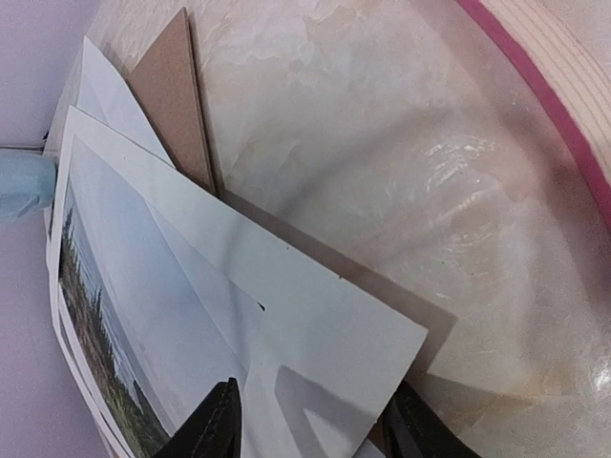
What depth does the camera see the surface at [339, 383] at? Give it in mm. Approx. 98 millimetres.
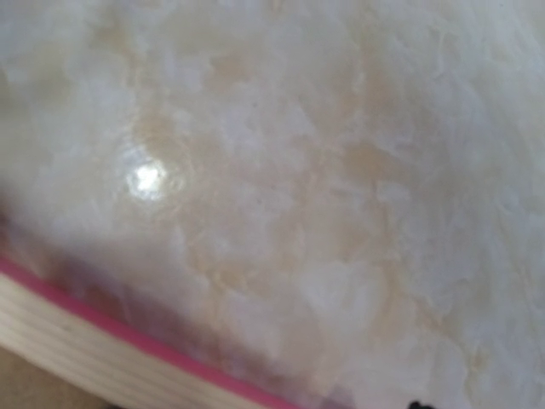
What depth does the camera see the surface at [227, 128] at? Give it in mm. Approx. 122 millimetres.
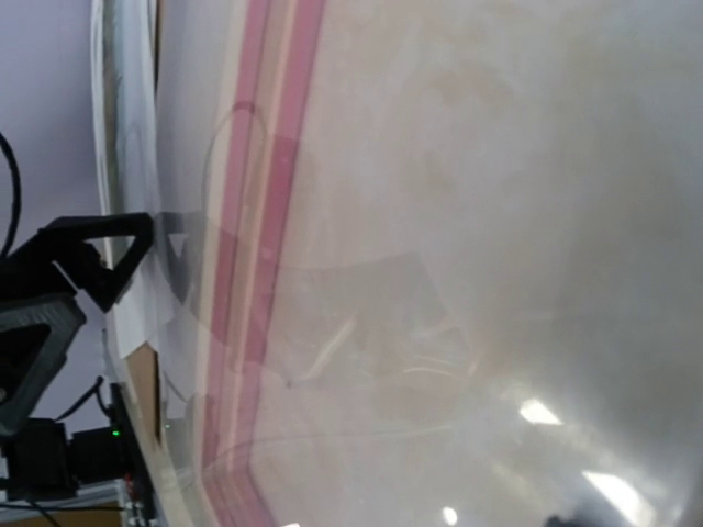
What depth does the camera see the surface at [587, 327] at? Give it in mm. Approx. 87 millimetres.
